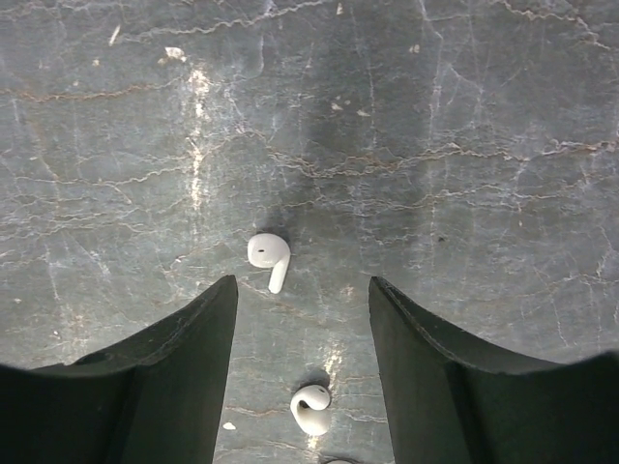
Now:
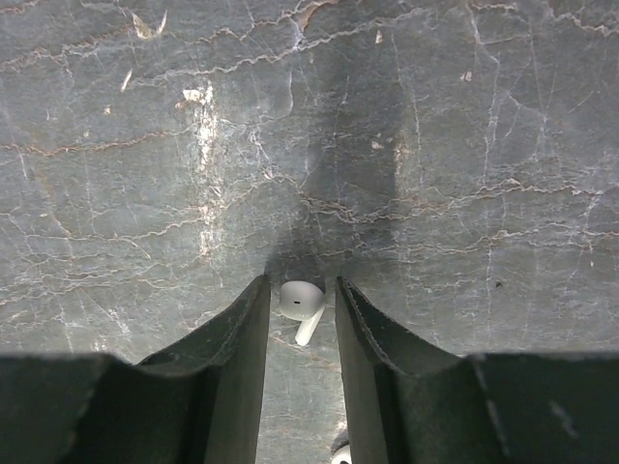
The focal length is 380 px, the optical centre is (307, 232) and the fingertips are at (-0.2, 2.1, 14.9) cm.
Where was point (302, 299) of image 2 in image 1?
[267, 248]
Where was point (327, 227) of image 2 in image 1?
[291, 180]
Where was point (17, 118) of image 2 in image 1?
[12, 64]
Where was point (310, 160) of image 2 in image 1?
[278, 118]
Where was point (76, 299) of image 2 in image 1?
[61, 240]
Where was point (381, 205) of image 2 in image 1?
[339, 162]
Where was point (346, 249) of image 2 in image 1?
[308, 201]
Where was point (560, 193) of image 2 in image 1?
[494, 158]
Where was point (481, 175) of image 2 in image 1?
[426, 138]
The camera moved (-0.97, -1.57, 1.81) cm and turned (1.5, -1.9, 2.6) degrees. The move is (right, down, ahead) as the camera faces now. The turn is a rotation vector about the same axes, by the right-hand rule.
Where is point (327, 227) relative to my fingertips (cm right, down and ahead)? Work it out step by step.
Same point in image 1: (291, 180)
Lens distortion: small
With the camera's turn undone = (291, 180) rotated by (-1.5, 1.9, -2.6) degrees = (302, 191)
Parallax in y = 191 − 227 = -36 px
Pixels from centre = 191 − 232 = -41 px
Depth = (focal length × move down − pixels from centre × move ahead) ÷ parallax = (380 × (-1.57) − (-41) × 1.81) ÷ (-36) = (-596.6 − (-74.21)) ÷ (-36) = -522.39 ÷ (-36) = 14.5 cm
Right of the camera = (x − centre x) × depth ÷ focal length = (327 − 307) × 14.5 ÷ 380 = 0.8 cm
Down from the camera = (y − centre y) × depth ÷ focal length = (227 − 232) × 14.5 ÷ 380 = -0.2 cm
Offset = (right, down, depth) − fingertips = (0.8, -0.2, 14.5) − (-0.2, 2.1, 14.9) = (1.0, -2.3, -0.4) cm
If I closed now, would that point be between the fingertips? maybe
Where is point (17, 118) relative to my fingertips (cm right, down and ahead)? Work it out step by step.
Same point in image 1: (12, 64)
Lens distortion: small
With the camera's turn undone = (12, 64) rotated by (-1.5, 1.9, -2.6) degrees = (28, 92)
Parallax in y = 92 − 118 = -26 px
Pixels from centre = 92 − 232 = -140 px
Depth = (focal length × move down − pixels from centre × move ahead) ÷ parallax = (380 × (-1.57) − (-140) × 1.81) ÷ (-26) = (-596.6 − (-253.4)) ÷ (-26) = -343.2 ÷ (-26) = 13.2 cm
Right of the camera = (x − centre x) × depth ÷ focal length = (17 − 307) × 13.2 ÷ 380 = -10.1 cm
Down from the camera = (y − centre y) × depth ÷ focal length = (118 − 232) × 13.2 ÷ 380 = -4.0 cm
Offset = (right, down, depth) − fingertips = (-10.1, -4.0, 13.2) − (-0.2, 2.1, 14.9) = (-9.9, -6.1, -1.7) cm
If I closed now, would that point be between the fingertips? no
